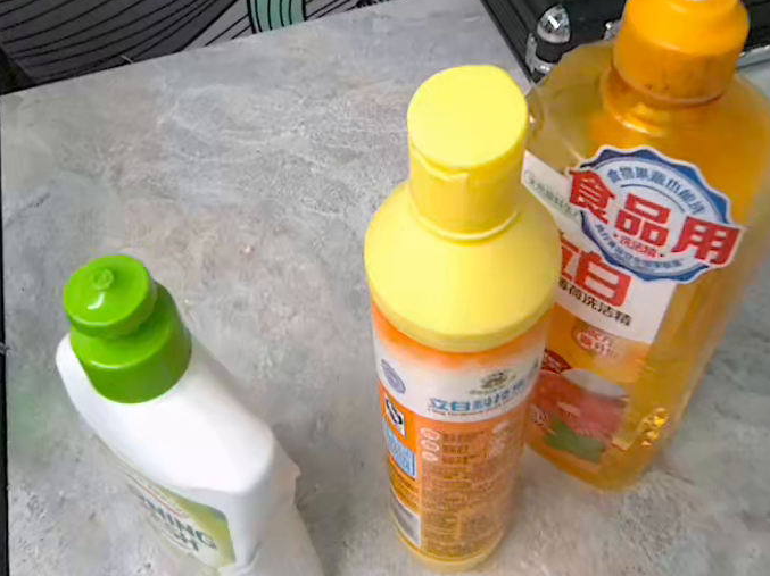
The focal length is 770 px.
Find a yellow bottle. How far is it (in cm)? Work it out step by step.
Position in the image: (464, 240)
Edges: (373, 318), (545, 318)
Size in pixels = 545 - 373 = 172 px
True size ~ 4.5 cm
Distance = focal length * true size / size in pixels = 770 * 4.5 / 172 = 20.1 cm
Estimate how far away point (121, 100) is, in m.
0.547
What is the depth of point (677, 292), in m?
0.246
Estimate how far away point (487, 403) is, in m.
0.223
